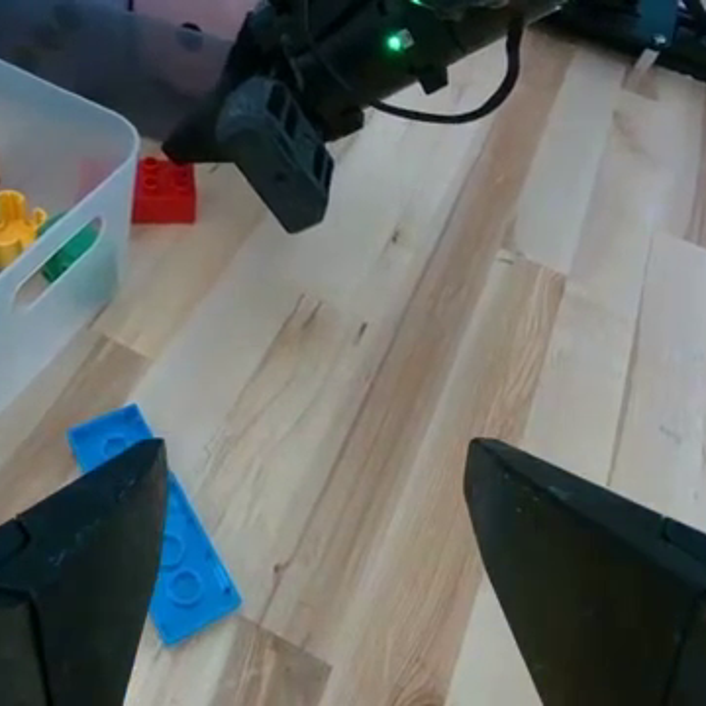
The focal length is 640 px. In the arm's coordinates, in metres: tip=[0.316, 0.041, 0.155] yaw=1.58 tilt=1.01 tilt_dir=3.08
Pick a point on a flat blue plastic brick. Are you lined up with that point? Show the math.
Flat blue plastic brick: pixel (191, 571)
Spot straight below the gripper: (245, 676)
Gap right in the image: about -0.023 m
Gap up in the image: about 0.034 m
Image right, in the arm's axes = (cos(yaw), sin(yaw)) = (cos(1.58), sin(1.58)) = (-0.009, 1.000)
Image up, in the arm's axes = (-sin(yaw), cos(yaw)) = (-1.000, -0.009)
Move = gap right * image right + gap up * image up = -0.023 * (-0.009, 1.000) + 0.034 * (-1.000, -0.009) = (-0.034, -0.023) m
Target = tip + move = (0.316, 0.041) + (-0.034, -0.023) = (0.282, 0.018) m
Distance to move = sqrt((-0.034)^2 + (-0.023)^2) = 0.041 m
Lined up (within 0.02 m)? 0.041 >= 0.02, so no
